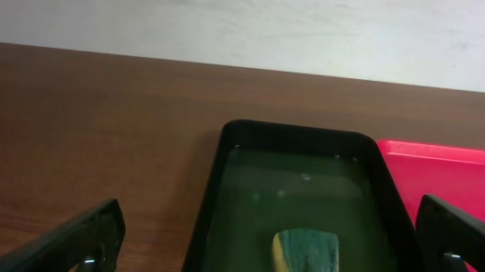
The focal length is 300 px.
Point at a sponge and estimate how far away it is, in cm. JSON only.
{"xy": [305, 248], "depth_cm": 23.9}
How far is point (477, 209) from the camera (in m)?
0.34
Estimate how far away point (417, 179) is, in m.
0.38
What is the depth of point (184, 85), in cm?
52.5
